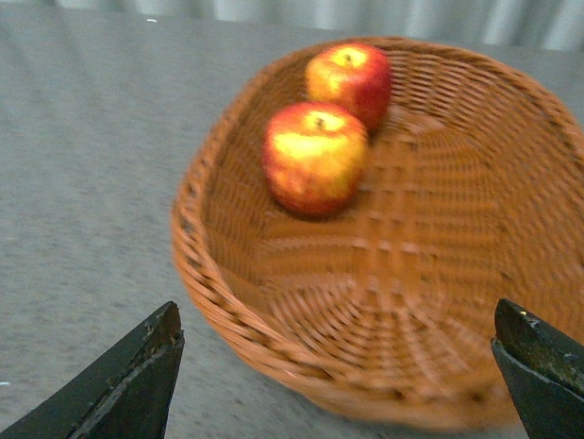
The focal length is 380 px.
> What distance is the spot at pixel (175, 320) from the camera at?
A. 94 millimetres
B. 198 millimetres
A
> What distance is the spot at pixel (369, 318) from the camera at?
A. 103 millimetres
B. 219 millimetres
B
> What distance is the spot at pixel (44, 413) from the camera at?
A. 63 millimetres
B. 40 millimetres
A
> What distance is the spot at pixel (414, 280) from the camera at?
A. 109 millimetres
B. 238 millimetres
B
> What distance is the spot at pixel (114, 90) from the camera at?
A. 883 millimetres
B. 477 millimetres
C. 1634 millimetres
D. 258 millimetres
B
